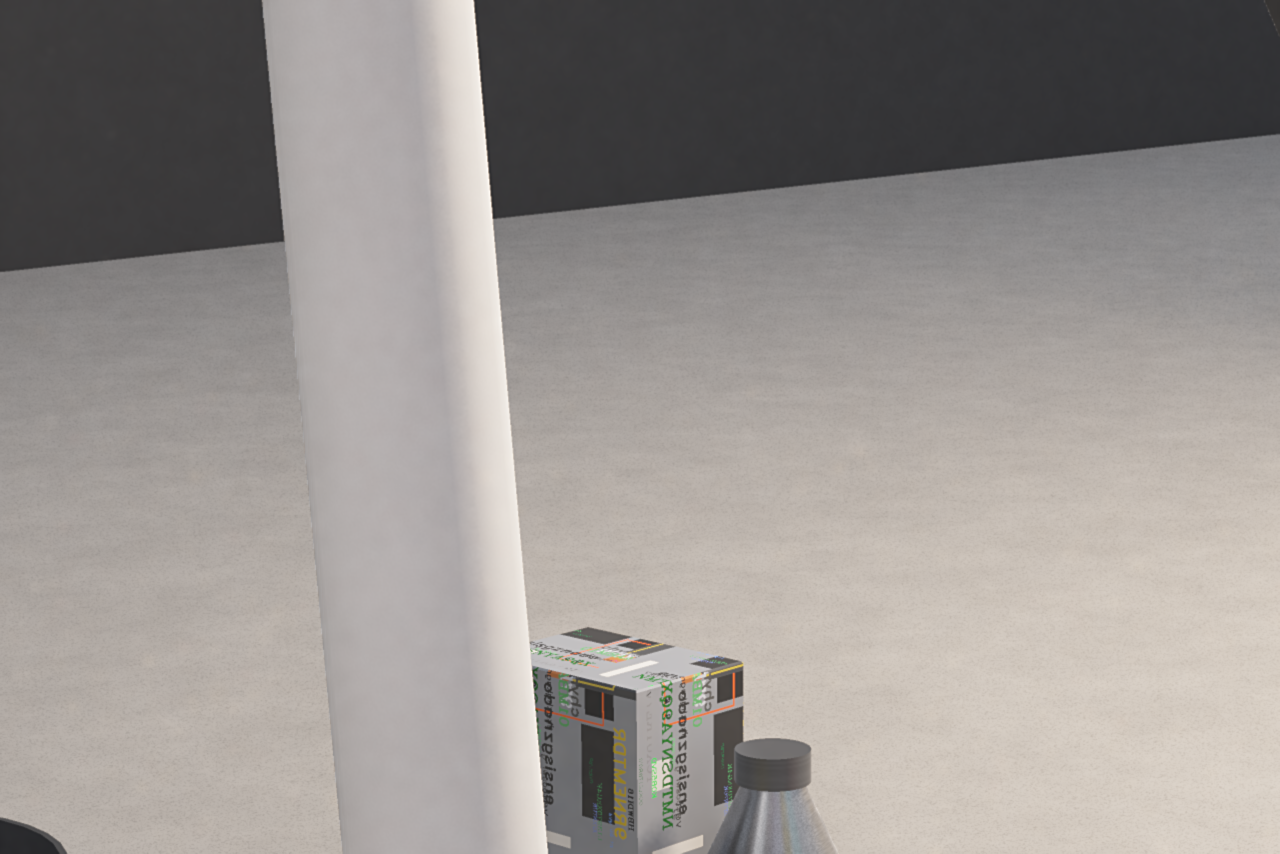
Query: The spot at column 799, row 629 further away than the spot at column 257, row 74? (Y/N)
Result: N
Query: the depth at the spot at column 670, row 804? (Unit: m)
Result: 1.23 meters
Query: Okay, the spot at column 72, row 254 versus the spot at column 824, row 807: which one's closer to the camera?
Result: the spot at column 824, row 807
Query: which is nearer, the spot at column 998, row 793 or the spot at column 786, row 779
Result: the spot at column 786, row 779
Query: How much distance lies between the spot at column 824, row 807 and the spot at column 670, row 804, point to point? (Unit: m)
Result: 0.41 meters
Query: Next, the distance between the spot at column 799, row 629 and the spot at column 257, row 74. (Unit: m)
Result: 2.20 meters
